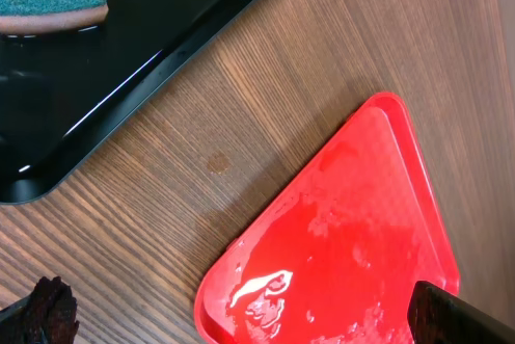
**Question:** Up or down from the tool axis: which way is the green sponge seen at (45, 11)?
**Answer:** up

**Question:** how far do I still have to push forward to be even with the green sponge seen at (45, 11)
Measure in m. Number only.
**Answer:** 0.109

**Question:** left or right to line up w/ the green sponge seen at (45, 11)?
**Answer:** left

